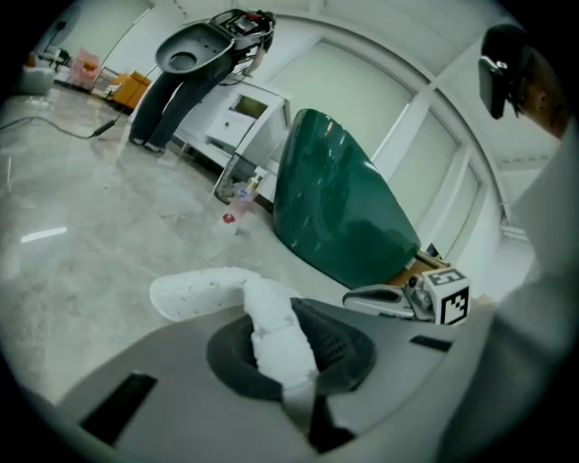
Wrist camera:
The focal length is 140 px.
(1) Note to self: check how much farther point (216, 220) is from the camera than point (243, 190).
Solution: 7cm.
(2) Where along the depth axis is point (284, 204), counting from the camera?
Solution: 69cm.
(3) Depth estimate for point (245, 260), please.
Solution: 40cm.
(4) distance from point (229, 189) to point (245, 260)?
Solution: 50cm.
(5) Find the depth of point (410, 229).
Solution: 61cm.
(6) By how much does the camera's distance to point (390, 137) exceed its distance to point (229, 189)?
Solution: 39cm.
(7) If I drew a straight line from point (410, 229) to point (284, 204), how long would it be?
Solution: 71cm.
